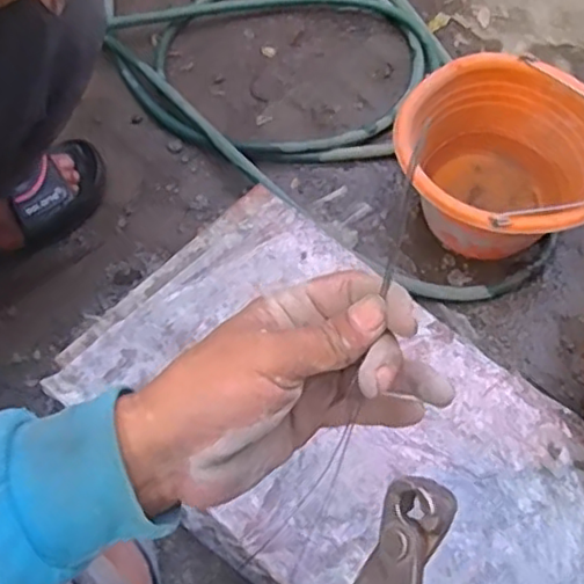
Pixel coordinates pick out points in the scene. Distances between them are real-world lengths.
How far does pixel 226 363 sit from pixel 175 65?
2.796 feet

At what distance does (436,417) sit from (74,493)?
19.89 inches

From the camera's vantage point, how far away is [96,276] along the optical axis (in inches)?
35.94

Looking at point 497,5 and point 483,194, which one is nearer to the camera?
point 483,194

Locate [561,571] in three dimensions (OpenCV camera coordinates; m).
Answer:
(0.252, 0.261, 0.687)

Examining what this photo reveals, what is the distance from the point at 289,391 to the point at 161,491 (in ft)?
0.224

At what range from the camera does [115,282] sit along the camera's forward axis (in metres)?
0.898

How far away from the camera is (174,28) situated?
108.2cm

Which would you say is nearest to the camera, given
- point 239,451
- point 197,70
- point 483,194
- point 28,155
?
point 239,451

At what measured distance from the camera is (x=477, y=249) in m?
0.907

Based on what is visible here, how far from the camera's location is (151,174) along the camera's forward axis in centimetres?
98.7

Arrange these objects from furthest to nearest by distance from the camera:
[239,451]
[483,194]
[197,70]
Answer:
[197,70] > [483,194] > [239,451]

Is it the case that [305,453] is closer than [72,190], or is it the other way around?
[305,453]

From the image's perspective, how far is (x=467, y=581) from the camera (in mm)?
682

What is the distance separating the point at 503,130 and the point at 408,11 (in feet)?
0.993

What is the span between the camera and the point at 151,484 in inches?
12.29

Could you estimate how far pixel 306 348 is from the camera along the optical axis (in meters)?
0.315

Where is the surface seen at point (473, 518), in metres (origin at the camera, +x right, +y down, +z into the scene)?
(0.174, 0.216, 0.703)

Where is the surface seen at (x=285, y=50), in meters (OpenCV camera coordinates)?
(-0.010, -0.360, 1.073)

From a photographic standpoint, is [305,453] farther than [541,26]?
No

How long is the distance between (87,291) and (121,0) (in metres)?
0.475

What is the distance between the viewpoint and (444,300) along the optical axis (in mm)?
887

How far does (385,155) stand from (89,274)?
41.4 cm
